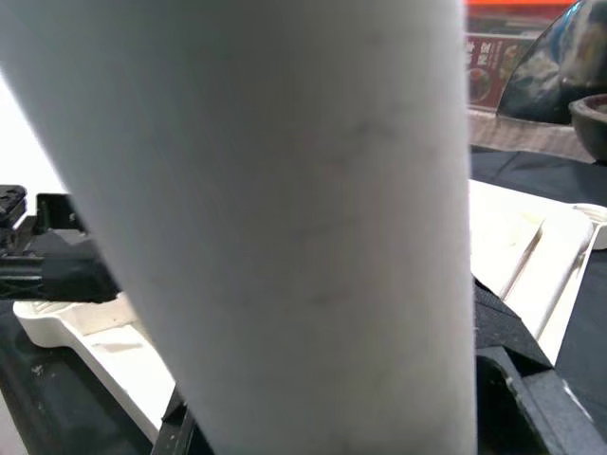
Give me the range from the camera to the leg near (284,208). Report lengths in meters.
Close to 0.045 m.
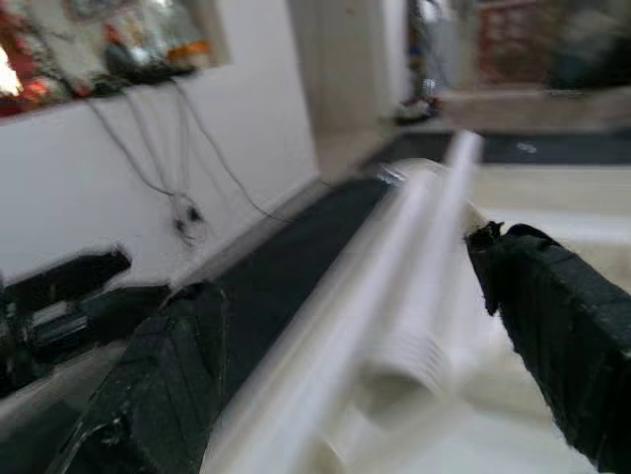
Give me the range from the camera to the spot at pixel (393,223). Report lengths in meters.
Close to 0.345 m.
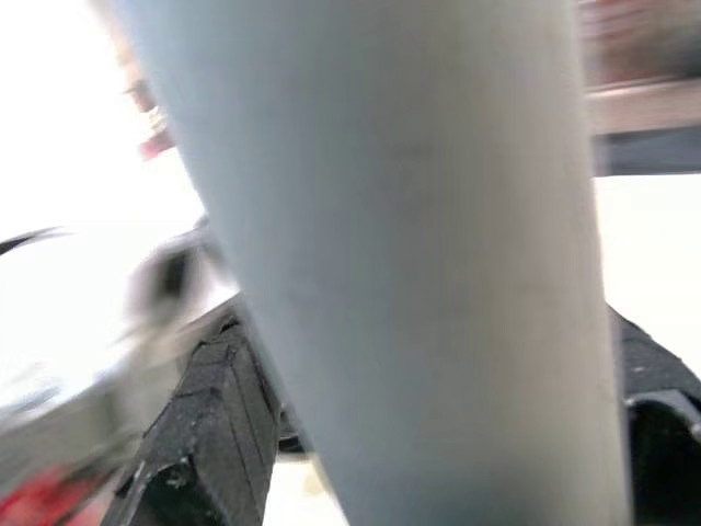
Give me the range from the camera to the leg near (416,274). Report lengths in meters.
Close to 0.044 m.
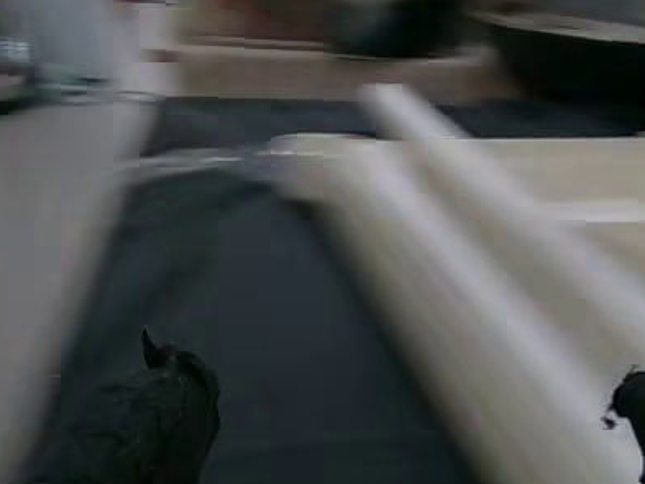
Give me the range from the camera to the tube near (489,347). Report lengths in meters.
Close to 0.276 m.
